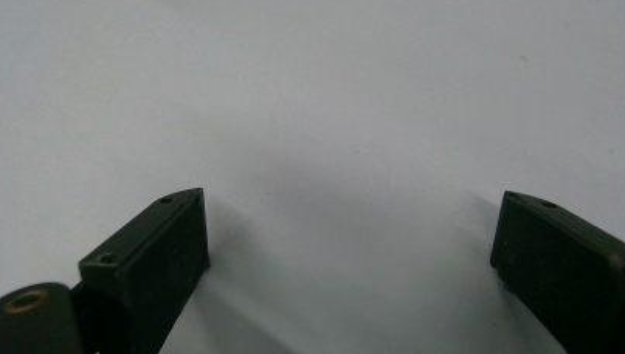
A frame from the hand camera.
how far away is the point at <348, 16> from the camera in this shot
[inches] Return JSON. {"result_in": 6.0}
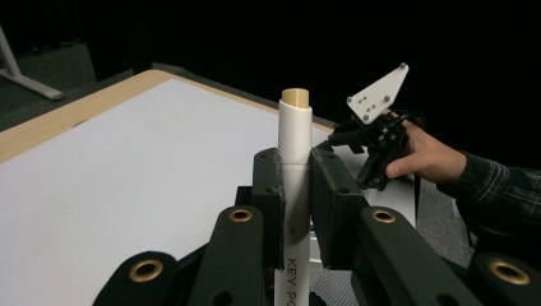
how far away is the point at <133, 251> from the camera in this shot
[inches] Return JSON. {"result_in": 11.1}
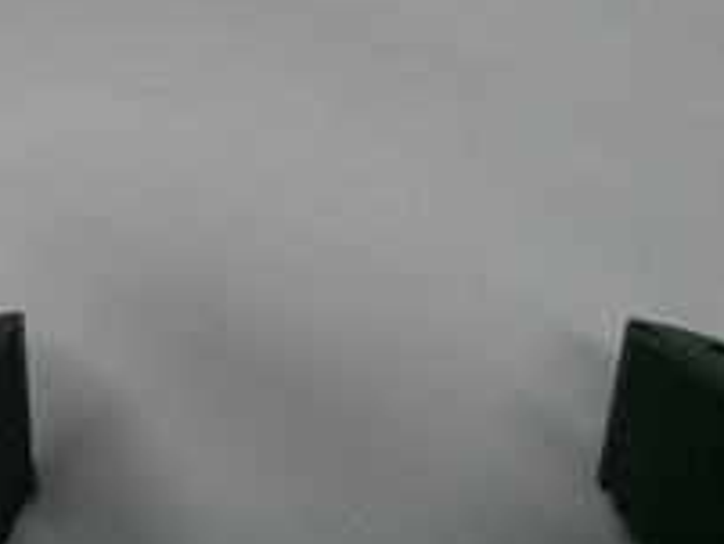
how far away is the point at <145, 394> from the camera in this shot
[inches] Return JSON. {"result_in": 3.7}
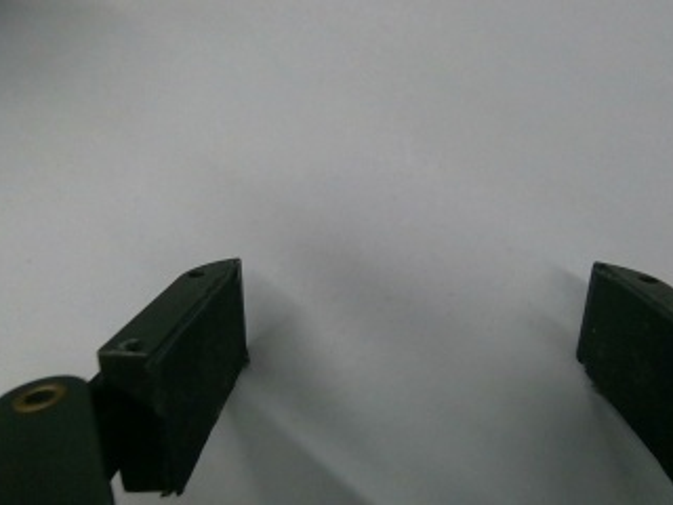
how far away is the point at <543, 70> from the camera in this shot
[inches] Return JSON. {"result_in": 5.7}
